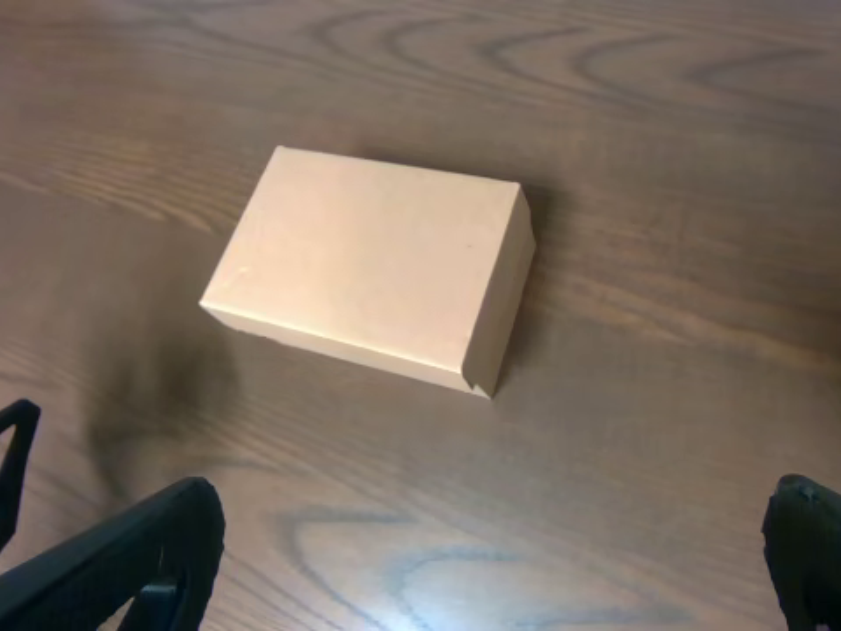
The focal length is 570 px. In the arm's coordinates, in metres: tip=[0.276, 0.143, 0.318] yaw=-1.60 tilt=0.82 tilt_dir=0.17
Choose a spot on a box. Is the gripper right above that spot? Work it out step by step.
Box: pixel (372, 272)
Spot straight below the gripper: (584, 534)
Error right in the picture ~ -0.124 m
Error up in the picture ~ 0.158 m
Picture right, in the arm's axes = (cos(yaw), sin(yaw)) = (cos(-1.60), sin(-1.60)) = (-0.029, -1.000)
Picture up, in the arm's axes = (-sin(yaw), cos(yaw)) = (1.000, -0.029)
Move = error right * picture right + error up * picture up = -0.124 * (-0.029, -1.000) + 0.158 * (1.000, -0.029) = (0.162, 0.119) m
Goal = tip + move = (0.276, 0.143) + (0.162, 0.119) = (0.438, 0.262) m
Distance to move = sqrt(0.162**2 + 0.119**2) = 0.201 m
Lined up (within 0.02 m)? 0.201 >= 0.02, so no
